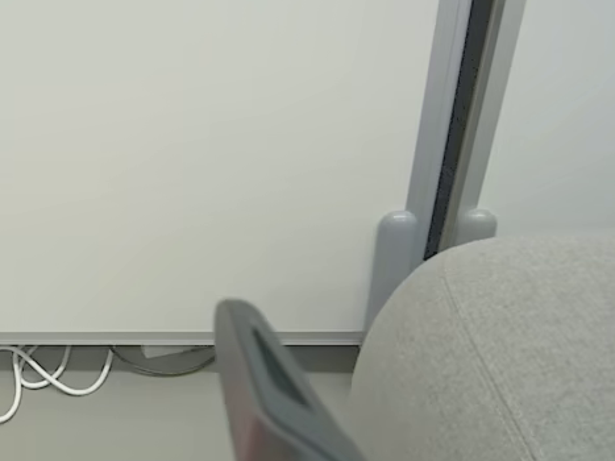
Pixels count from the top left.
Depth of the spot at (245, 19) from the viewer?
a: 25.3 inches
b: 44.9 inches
a
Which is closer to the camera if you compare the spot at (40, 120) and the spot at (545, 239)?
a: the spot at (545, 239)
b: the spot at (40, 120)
a
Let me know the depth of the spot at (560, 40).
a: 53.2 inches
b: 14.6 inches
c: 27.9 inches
c
